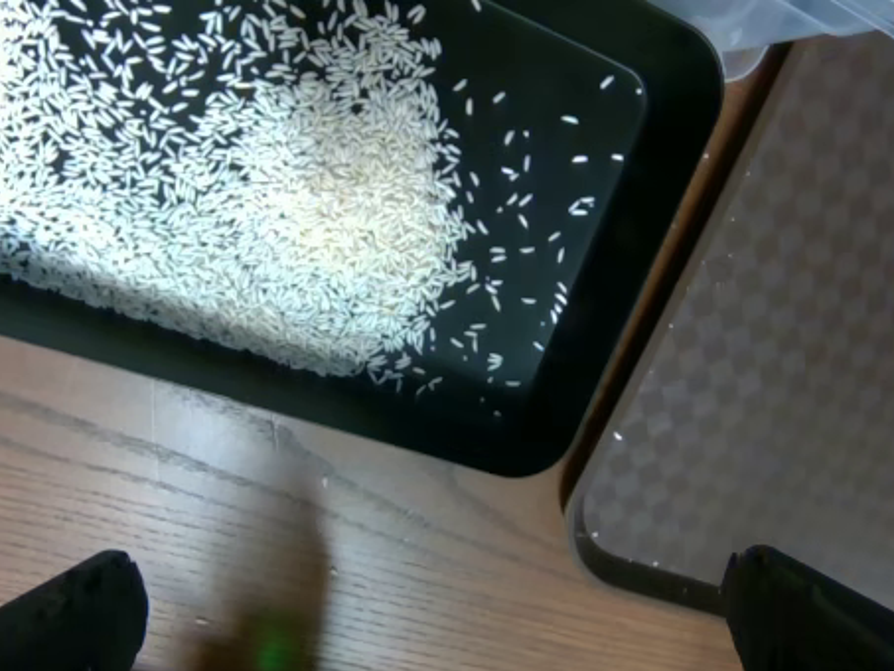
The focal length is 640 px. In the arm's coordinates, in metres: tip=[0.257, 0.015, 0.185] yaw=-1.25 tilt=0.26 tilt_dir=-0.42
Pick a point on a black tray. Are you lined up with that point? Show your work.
Black tray: at (555, 427)
Where the gripper would land: (350, 318)
Error right in the image ≈ 0.090 m
Error up in the image ≈ -0.048 m
Image right, in the arm's axes = (cos(yaw), sin(yaw)) = (cos(-1.25), sin(-1.25)) = (0.315, -0.949)
Image up, in the arm's axes = (-sin(yaw), cos(yaw)) = (0.949, 0.315)
Move = error right × image right + error up × image up = 0.090 × (0.315, -0.949) + (-0.048) × (0.949, 0.315) = (-0.017, -0.101) m
Goal = tip + move = (0.257, 0.015) + (-0.017, -0.101) = (0.240, -0.086) m
Length of the move = √((-0.017)² + (-0.101)²) = 0.102 m
Lined up (within 0.02 m)? 0.102 ≥ 0.02, so no
